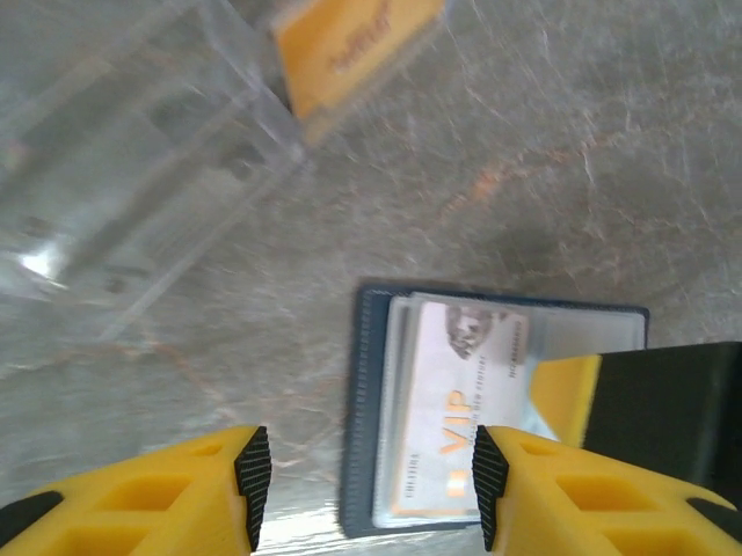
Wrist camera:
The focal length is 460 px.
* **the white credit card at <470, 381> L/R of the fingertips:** right
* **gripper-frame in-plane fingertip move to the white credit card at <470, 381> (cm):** right 4.3; down 5.3
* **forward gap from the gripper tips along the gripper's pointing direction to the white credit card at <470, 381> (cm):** 8.9
